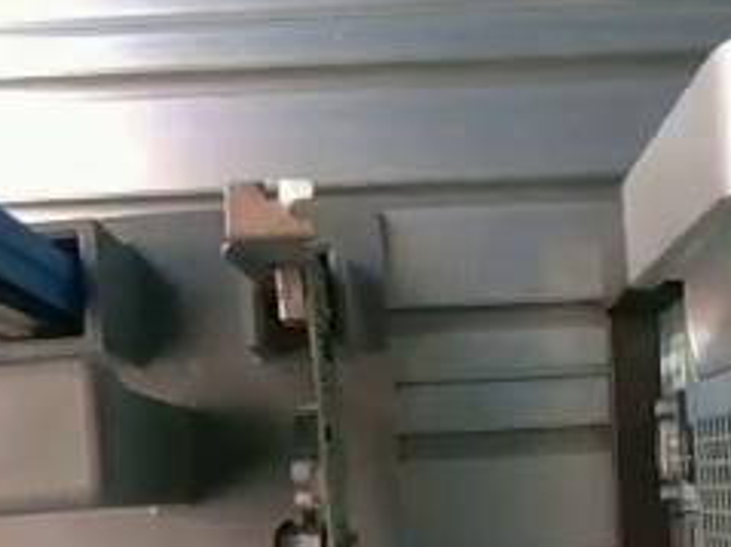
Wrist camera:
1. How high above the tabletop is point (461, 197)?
approx. 0.0 cm
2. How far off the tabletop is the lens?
approx. 38.2 cm
